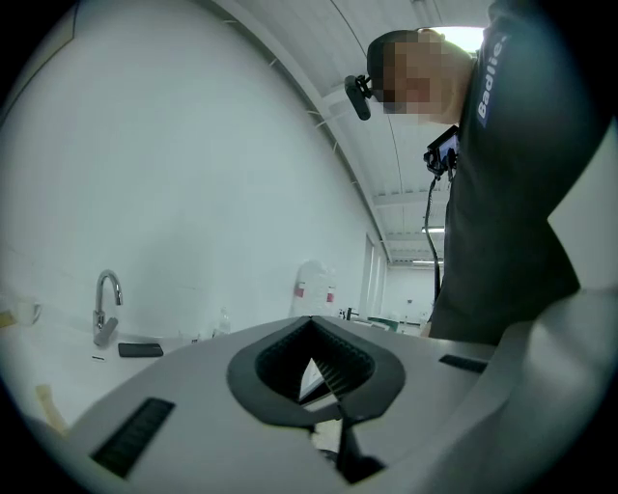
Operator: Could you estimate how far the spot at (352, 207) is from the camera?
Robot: ~211.9 cm
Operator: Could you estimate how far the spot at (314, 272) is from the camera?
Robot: ~100.4 cm
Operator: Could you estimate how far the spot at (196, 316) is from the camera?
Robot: ~48.4 cm
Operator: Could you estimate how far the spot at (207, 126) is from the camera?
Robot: ~48.3 cm
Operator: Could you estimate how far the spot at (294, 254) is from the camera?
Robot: ~103.4 cm
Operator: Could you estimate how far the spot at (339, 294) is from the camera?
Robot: ~163.1 cm
